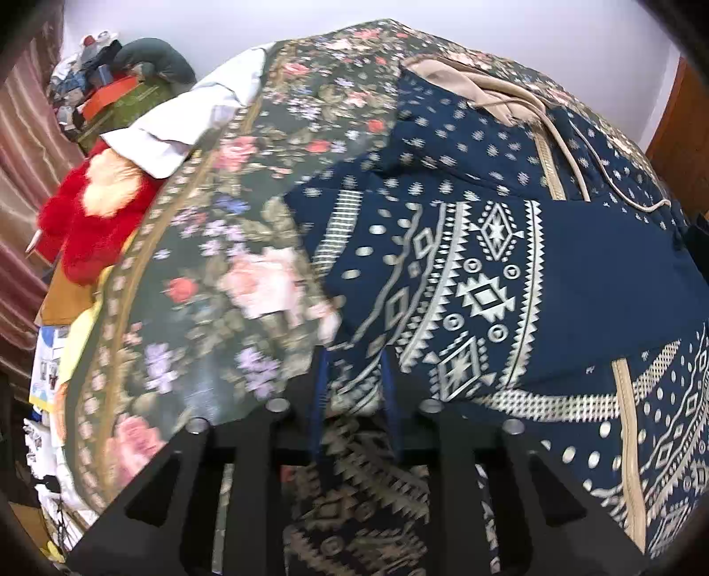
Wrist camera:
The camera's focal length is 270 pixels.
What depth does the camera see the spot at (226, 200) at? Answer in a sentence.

That's 196 millimetres.

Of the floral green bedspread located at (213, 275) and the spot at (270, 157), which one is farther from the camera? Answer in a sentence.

It's the spot at (270, 157).

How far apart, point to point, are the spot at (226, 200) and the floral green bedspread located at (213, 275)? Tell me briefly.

73 millimetres or so.

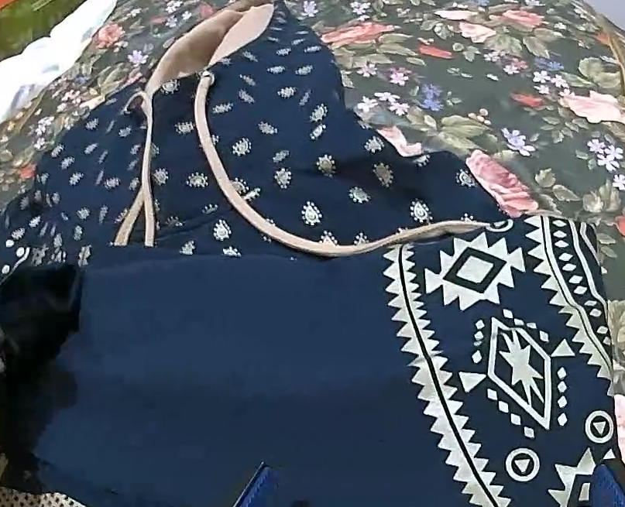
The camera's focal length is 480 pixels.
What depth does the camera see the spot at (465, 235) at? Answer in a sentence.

That's 196 millimetres.

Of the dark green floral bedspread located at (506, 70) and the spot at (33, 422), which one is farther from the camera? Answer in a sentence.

It's the dark green floral bedspread located at (506, 70).

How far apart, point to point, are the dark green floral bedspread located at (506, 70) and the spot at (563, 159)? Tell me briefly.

114 millimetres or so.

